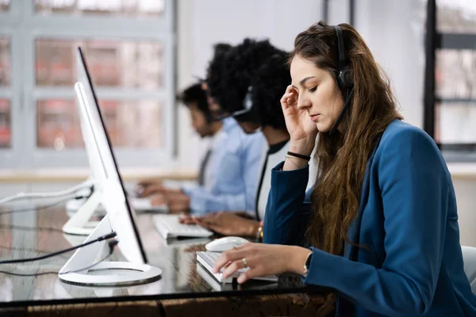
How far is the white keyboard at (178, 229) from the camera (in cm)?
271.6
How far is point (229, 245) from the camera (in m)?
2.303
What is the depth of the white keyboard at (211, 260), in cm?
208.5
